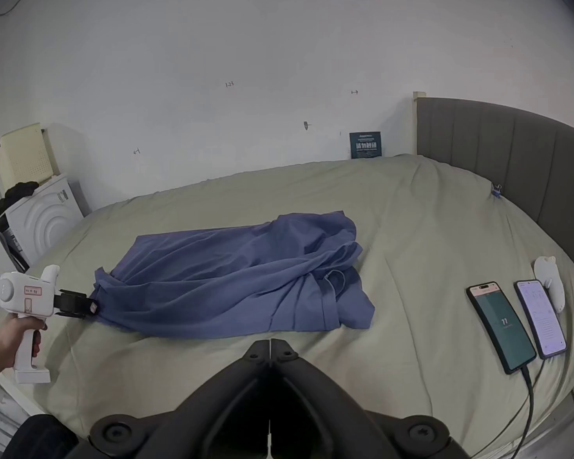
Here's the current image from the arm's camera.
What distance is there between point (287, 173) and point (297, 167), in millimetres?
=> 106
Which is more close to camera, point (297, 167) or point (398, 275)?
=> point (398, 275)
Can you tell how far point (353, 278) is from the camera, in millimetres?
=> 333
Give the depth of point (237, 320) relative to the camera. Use millimetres.
=> 295
